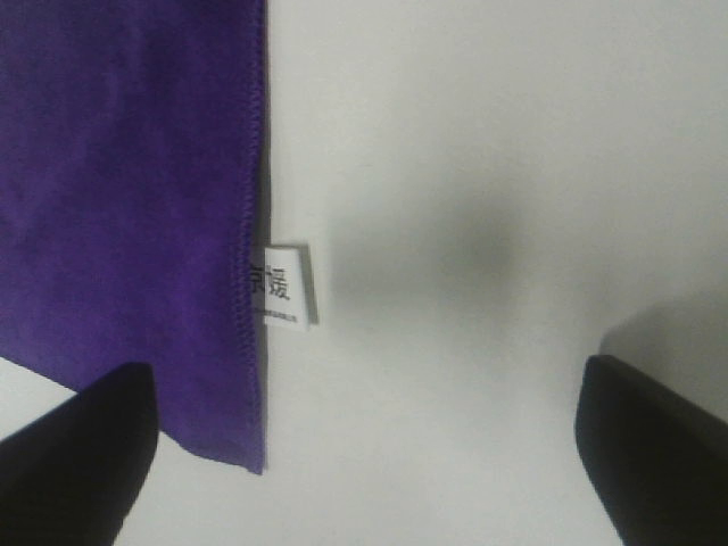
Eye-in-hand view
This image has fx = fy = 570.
the small white label located at <279, 288> relative offset (hand frame) = 2.2 centimeters to the left, 0.9 centimeters up and 3.8 centimeters forward
